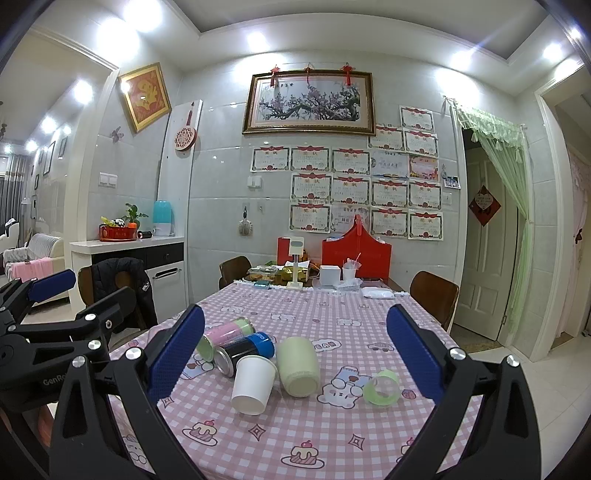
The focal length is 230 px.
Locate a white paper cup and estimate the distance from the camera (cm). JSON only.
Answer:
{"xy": [254, 384], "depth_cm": 29.0}

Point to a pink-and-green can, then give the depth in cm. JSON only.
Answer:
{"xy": [227, 334], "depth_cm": 44.8}

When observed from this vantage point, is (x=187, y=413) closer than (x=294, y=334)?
Yes

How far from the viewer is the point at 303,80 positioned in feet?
4.711

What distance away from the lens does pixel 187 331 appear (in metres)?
0.089

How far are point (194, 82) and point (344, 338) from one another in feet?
7.493

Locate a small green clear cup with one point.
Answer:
[381, 387]

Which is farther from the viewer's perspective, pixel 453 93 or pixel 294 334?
pixel 453 93

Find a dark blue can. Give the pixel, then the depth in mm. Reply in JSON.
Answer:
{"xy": [245, 349], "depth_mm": 386}

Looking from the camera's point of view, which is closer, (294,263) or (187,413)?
(187,413)

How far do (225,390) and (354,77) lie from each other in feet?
6.313

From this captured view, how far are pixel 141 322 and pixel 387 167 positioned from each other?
71.11 inches

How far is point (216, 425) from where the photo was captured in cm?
23.7

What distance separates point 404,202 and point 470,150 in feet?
4.797

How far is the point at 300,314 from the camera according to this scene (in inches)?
28.29

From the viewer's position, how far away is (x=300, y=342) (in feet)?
1.298

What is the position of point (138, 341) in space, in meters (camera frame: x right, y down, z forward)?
(-0.373, 0.242, 0.413)

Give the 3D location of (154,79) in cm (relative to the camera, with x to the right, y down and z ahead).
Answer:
(-116.6, -134.6, 126.5)

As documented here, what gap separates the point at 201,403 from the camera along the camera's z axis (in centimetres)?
27.8

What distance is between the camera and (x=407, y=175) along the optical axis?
138.2cm

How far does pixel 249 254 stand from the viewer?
5.219 feet

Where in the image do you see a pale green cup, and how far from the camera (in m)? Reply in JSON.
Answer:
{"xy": [298, 365], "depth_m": 0.333}
